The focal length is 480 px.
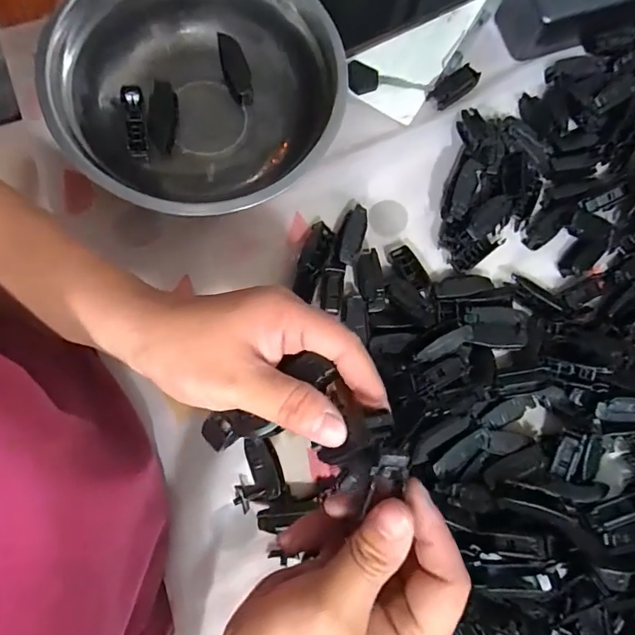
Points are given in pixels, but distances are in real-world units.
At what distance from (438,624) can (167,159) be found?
35.2cm

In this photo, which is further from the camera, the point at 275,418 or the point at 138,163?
the point at 138,163

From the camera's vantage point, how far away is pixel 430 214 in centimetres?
39.1

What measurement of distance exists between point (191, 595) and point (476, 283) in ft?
0.988

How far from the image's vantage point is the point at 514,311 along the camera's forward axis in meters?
0.367

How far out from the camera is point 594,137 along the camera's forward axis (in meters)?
0.402

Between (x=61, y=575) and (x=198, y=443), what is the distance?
154mm

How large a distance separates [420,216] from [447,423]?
16.7 centimetres

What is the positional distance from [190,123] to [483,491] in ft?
1.188

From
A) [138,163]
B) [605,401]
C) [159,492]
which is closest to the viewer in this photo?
[159,492]

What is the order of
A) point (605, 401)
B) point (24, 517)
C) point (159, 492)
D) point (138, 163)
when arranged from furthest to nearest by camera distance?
point (138, 163) > point (605, 401) > point (159, 492) > point (24, 517)

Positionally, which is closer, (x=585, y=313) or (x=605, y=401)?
(x=605, y=401)

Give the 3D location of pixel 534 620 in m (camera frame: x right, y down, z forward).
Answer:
(0.135, 0.189, 0.298)

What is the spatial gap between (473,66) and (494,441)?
1.020 feet

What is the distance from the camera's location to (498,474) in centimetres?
34.1

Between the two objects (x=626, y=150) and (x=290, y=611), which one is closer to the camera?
(x=290, y=611)

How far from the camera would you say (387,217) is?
1.274 ft

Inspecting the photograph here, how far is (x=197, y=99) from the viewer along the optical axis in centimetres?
39.6

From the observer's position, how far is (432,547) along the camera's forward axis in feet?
0.617

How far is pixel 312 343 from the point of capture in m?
0.214

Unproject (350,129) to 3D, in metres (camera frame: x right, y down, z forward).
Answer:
(0.027, -0.154, 0.391)

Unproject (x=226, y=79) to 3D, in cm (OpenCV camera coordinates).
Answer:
(-7.5, -19.7, 39.6)

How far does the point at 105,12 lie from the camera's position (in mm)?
352
